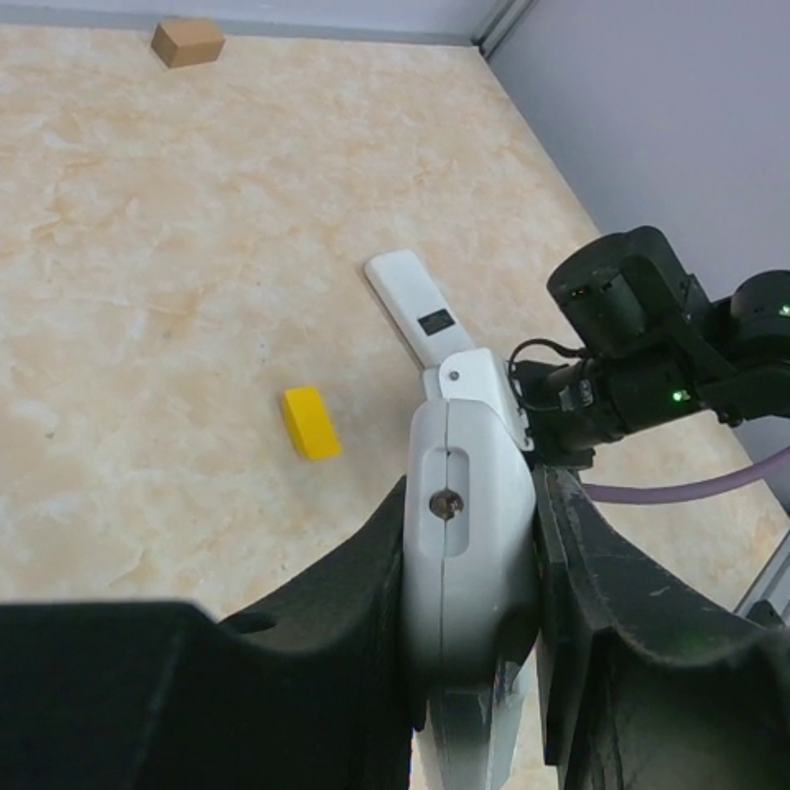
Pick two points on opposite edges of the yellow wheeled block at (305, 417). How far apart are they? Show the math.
True span ≈ 5.2 cm
Edge pixels: (294, 389), (322, 458)
Apparent span = √((322 − 294)² + (458 − 389)²) = 74 px
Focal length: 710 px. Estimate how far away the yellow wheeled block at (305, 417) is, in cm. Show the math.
Depth = focal length × true span ÷ apparent span = 710 × 5.2 ÷ 74 = 49.9 cm
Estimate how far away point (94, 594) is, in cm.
38.2
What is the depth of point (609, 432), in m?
0.456
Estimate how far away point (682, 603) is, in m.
0.089
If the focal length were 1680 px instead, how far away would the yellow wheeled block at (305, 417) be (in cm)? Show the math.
Depth = focal length × true span ÷ apparent span = 1680 × 5.2 ÷ 74 = 118.1 cm
